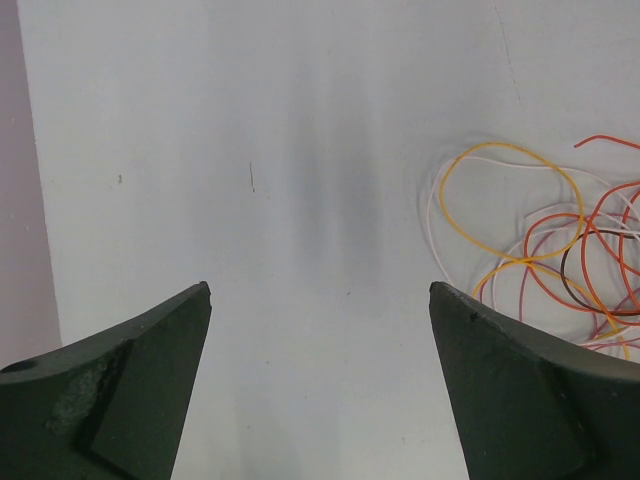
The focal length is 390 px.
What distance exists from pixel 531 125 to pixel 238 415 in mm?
333

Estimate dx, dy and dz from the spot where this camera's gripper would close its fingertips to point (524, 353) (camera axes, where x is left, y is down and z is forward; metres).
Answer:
(-0.043, 0.005, -0.069)

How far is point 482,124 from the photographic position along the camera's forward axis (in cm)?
26.7

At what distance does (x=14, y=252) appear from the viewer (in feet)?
1.352

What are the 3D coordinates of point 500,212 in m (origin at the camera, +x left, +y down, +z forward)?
(-0.122, -0.021, 0.269)

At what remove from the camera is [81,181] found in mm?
384

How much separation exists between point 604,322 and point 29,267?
0.529 metres

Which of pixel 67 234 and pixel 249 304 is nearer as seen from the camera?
pixel 249 304

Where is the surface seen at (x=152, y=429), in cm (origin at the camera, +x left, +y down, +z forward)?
(4.3, 4.7, 9.8)

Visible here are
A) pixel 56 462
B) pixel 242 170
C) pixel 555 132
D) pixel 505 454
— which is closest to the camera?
pixel 56 462

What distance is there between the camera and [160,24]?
338 millimetres

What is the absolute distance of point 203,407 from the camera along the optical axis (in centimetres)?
36.5

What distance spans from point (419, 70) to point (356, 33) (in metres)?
0.055

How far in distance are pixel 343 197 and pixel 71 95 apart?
0.292 m

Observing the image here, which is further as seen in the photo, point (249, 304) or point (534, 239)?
point (249, 304)

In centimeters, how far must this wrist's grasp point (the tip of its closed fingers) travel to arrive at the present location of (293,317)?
18.4

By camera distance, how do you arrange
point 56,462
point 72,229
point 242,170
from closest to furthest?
point 56,462 → point 242,170 → point 72,229

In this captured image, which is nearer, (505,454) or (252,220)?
(505,454)

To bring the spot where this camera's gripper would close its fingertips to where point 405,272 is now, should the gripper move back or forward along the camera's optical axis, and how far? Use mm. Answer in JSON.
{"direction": "forward", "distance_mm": 144}

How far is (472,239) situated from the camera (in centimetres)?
27.6

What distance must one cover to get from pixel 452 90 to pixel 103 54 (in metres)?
0.315

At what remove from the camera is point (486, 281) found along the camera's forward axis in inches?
10.88

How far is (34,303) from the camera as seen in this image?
419mm

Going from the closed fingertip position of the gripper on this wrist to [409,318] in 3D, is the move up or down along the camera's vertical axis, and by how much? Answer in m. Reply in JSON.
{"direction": "down", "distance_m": 0.039}

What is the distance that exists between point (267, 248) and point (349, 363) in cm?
11.5

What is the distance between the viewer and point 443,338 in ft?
0.433

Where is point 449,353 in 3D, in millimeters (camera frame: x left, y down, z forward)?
(-41, 36, 126)
